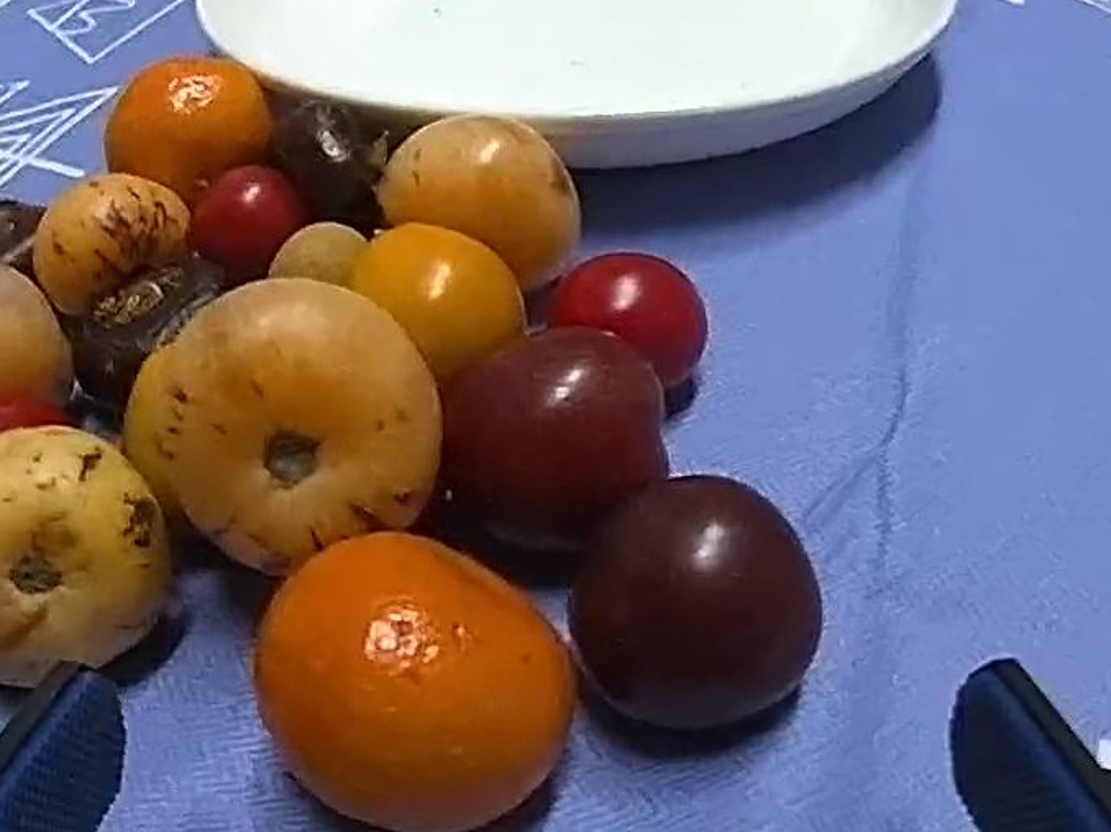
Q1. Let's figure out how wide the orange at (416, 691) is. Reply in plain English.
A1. Looks like 4.6 centimetres.

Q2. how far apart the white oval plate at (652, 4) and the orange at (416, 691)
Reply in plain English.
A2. Close to 28.9 centimetres.

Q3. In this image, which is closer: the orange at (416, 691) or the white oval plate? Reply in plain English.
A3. I'd say the orange.

